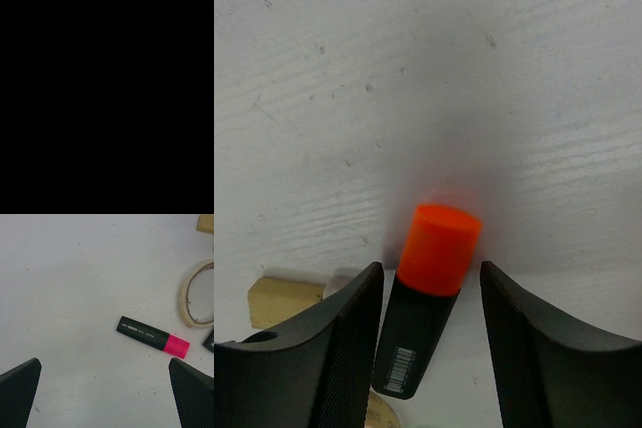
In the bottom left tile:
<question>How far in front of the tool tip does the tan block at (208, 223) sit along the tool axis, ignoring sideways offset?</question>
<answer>251 mm in the pointing direction.</answer>
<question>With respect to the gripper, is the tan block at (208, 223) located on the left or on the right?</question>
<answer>Right, no doubt.</answer>
